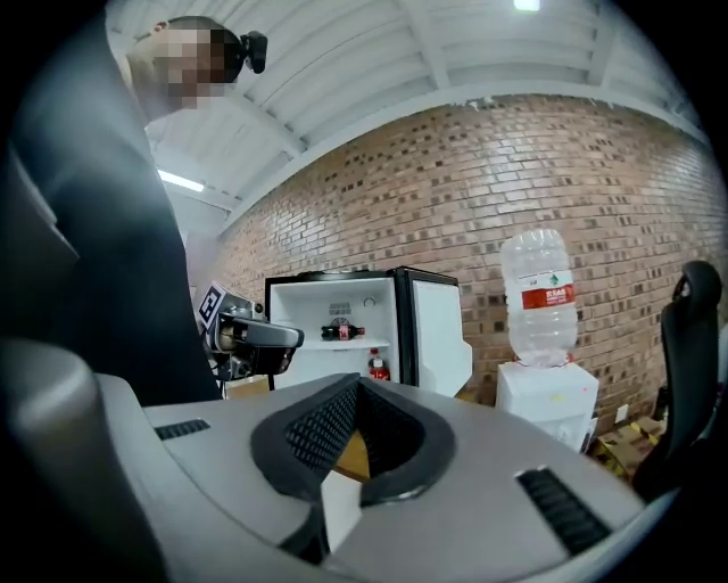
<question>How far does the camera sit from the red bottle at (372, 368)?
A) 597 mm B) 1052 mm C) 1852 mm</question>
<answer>A</answer>
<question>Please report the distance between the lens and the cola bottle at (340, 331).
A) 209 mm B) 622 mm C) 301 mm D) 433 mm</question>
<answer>B</answer>
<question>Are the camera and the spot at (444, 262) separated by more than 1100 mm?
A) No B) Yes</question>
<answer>A</answer>
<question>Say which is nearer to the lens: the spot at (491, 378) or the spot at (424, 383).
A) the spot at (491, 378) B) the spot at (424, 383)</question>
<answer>B</answer>
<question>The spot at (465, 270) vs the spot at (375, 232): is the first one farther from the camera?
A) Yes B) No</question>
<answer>B</answer>
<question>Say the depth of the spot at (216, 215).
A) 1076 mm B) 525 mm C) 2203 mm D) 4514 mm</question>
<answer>C</answer>
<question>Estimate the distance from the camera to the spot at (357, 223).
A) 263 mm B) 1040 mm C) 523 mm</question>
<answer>B</answer>
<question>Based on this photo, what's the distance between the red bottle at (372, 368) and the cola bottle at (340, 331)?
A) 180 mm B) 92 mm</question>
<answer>A</answer>
